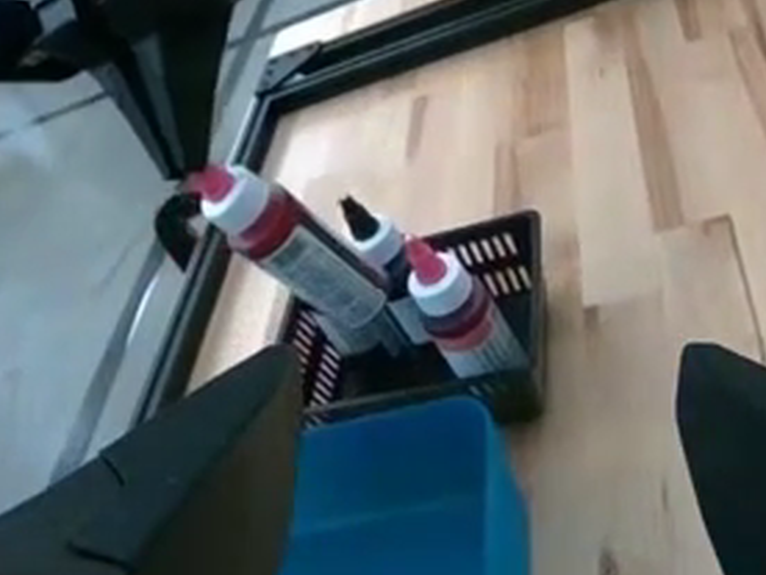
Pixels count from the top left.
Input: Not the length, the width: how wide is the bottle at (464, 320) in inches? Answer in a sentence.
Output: I'd say 1.3 in.
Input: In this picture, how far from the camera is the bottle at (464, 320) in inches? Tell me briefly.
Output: 16.7 in, roughly.
